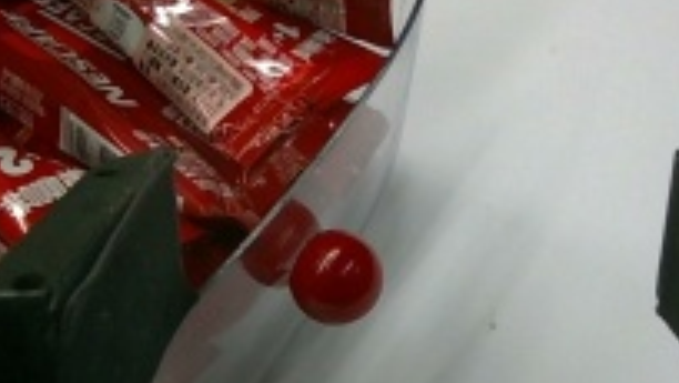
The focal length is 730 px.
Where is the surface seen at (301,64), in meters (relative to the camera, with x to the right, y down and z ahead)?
(-0.008, -0.026, 0.149)

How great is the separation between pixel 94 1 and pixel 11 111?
3.0cm

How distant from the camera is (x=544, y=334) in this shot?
6.59 inches

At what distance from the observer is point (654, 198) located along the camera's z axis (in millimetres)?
188

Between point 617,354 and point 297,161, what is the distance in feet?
0.281

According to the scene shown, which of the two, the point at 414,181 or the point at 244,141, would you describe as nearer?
the point at 244,141

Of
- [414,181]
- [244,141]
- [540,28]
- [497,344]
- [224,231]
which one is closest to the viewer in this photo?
[224,231]

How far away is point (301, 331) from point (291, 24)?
0.235ft

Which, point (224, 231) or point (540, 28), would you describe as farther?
point (540, 28)

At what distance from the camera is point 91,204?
8.2 centimetres

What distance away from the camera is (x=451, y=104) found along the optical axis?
0.217 metres

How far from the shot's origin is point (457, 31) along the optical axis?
238mm

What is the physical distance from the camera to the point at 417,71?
0.748 ft

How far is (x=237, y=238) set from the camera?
0.119m

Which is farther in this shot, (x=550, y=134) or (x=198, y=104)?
(x=550, y=134)

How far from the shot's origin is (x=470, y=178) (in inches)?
7.81

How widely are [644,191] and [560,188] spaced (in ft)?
0.071

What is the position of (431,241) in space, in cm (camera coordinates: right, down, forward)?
(2.4, 1.3, 18.7)

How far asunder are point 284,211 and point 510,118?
0.355 feet

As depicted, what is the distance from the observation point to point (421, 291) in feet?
0.584

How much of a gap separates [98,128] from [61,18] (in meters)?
0.036

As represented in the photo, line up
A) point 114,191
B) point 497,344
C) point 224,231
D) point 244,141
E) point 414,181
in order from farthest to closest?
point 414,181 → point 497,344 → point 244,141 → point 224,231 → point 114,191

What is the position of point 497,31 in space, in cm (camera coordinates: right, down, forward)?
(5.3, -5.3, 23.6)
